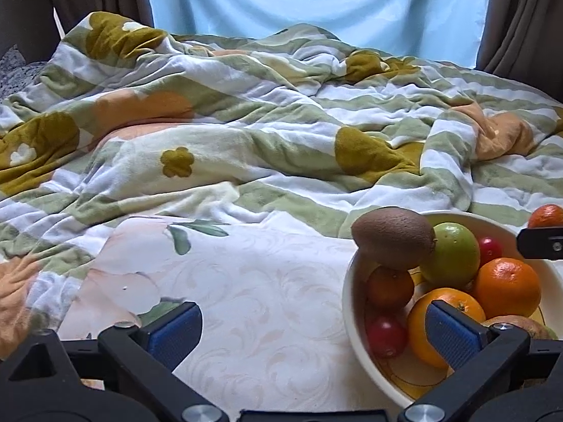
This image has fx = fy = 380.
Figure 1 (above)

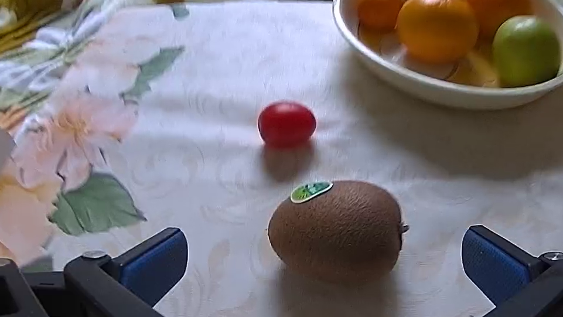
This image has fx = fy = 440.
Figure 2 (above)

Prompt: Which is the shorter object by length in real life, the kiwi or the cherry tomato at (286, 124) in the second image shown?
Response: the cherry tomato

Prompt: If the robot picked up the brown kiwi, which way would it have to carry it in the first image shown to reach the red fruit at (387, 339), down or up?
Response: down

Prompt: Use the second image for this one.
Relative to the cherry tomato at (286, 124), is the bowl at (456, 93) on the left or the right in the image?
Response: right

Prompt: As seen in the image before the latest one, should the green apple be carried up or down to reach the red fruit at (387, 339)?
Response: down

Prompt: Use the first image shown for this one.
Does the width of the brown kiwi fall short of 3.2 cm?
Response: no

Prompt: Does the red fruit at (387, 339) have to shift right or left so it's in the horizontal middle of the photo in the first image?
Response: left

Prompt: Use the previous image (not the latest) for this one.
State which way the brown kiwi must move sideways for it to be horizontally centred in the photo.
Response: left

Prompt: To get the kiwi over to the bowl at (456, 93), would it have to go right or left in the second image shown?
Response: right

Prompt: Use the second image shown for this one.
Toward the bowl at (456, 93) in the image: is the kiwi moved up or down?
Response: up

